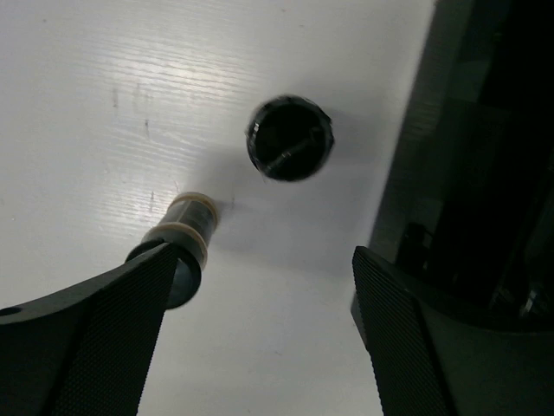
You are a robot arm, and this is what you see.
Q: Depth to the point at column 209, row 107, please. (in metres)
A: Depth: 0.246 metres.
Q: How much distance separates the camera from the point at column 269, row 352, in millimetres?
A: 318 millimetres, roughly.
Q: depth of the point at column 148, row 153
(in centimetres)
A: I'd say 25.4 centimetres.
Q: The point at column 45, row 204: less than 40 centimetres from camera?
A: Yes.
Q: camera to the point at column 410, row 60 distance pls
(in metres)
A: Its depth is about 0.241 metres.
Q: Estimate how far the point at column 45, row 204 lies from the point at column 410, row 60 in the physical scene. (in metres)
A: 0.297 metres
